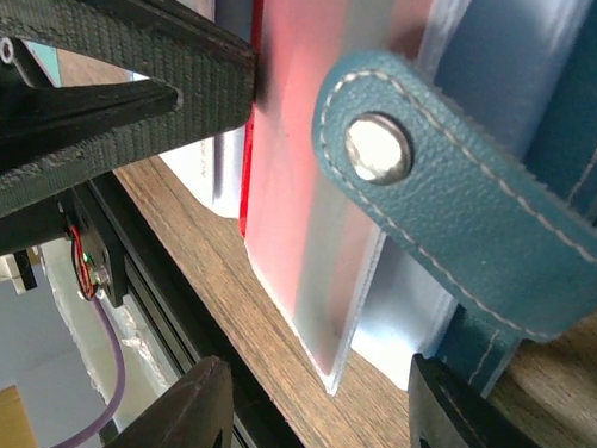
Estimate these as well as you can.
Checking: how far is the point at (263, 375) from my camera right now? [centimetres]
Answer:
18.3
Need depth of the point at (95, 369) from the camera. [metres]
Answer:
0.669
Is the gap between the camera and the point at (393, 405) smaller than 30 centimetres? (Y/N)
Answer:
Y
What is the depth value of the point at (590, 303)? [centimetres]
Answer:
5.4
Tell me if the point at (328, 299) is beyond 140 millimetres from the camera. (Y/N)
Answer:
N
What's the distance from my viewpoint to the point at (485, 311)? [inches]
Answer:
2.4
